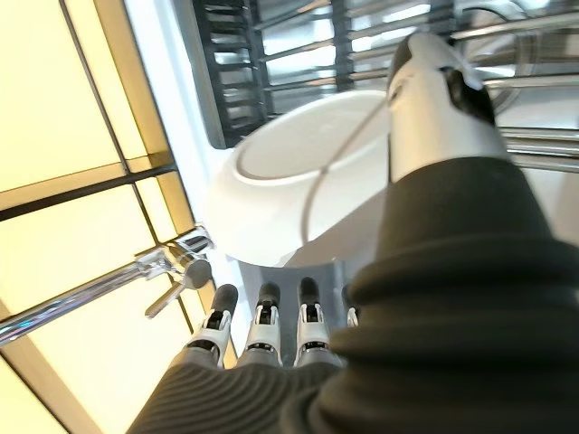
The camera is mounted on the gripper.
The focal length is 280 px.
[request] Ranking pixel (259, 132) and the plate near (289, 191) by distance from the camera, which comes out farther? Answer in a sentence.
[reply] I think pixel (259, 132).
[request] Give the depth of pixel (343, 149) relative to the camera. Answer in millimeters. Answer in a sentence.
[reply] Pixel (343, 149) sits about 150 mm away.
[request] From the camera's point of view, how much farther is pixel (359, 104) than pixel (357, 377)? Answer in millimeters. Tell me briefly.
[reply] by 136 mm
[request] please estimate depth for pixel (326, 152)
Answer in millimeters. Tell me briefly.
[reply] Roughly 156 mm from the viewpoint.
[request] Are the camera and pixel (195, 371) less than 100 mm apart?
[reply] yes
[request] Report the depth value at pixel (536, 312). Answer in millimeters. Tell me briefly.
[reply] Roughly 44 mm.
